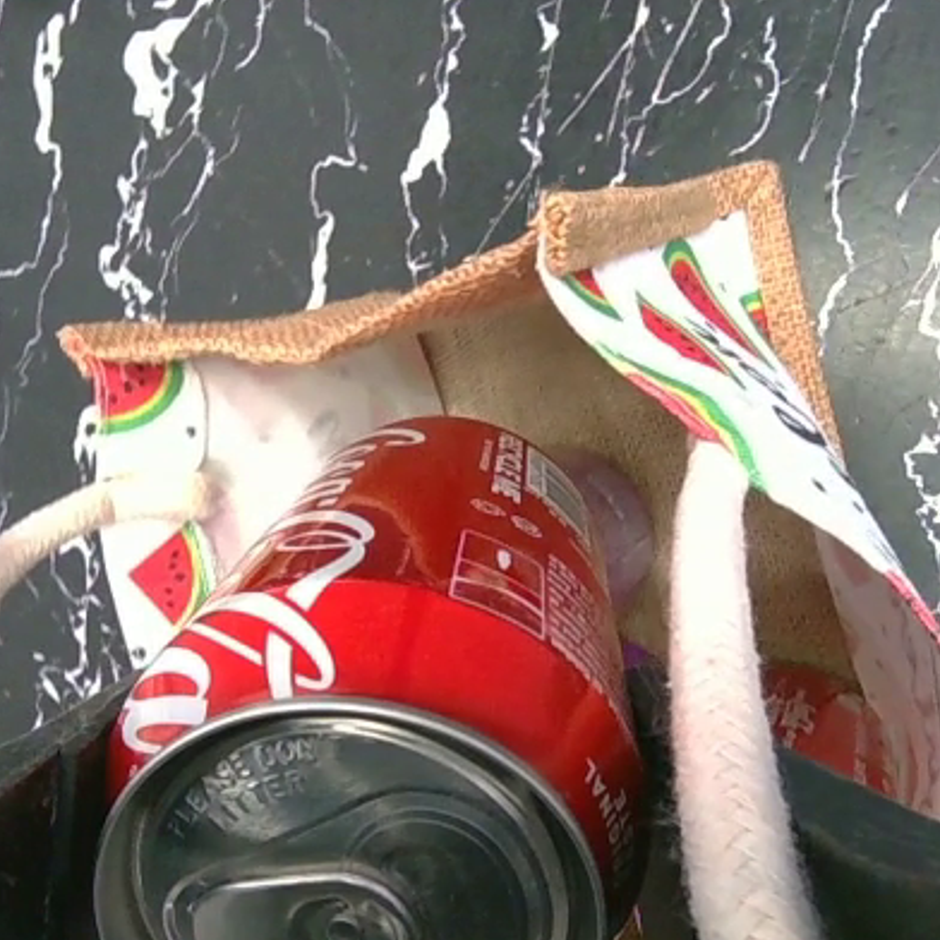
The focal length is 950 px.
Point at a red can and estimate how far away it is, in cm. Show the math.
Position in the image: (416, 617)
Edge pixels: (110, 739), (643, 790)
Span in pixels = sqrt((643 - 110)**2 + (790 - 739)**2) = 535 px
Real span ~ 6.2 cm
Distance from the camera = focal length * real span / span in pixels = 950 * 6.2 / 535 = 11.0 cm
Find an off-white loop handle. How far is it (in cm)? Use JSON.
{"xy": [123, 497], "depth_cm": 21.3}
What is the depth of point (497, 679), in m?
0.10
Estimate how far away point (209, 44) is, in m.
0.36
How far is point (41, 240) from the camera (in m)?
0.41
